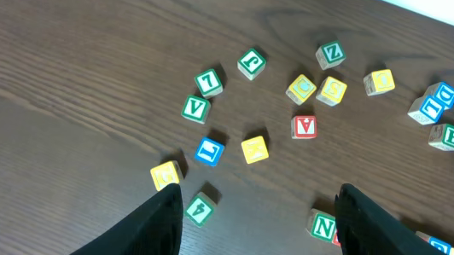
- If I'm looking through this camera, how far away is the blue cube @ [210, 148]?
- 14.5in
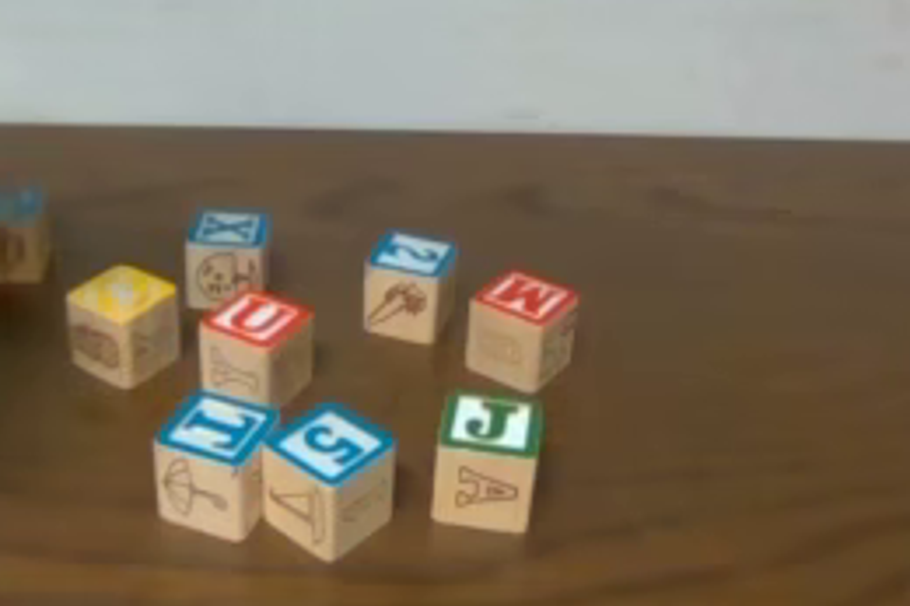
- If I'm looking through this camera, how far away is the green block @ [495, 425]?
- 13.9in
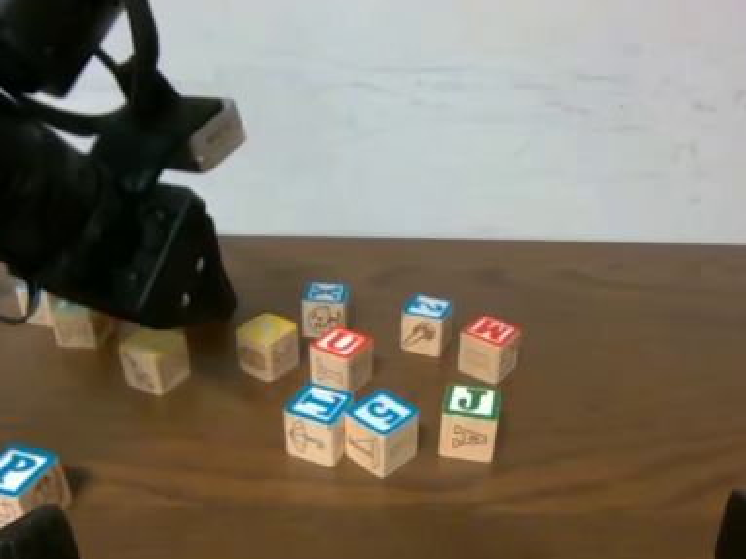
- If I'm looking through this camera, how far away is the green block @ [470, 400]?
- 13.9in
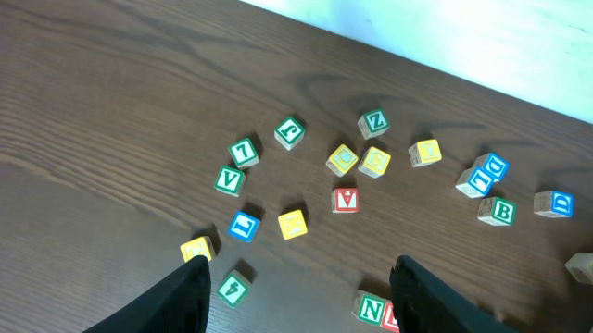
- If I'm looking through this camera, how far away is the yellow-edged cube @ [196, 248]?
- 14.2in
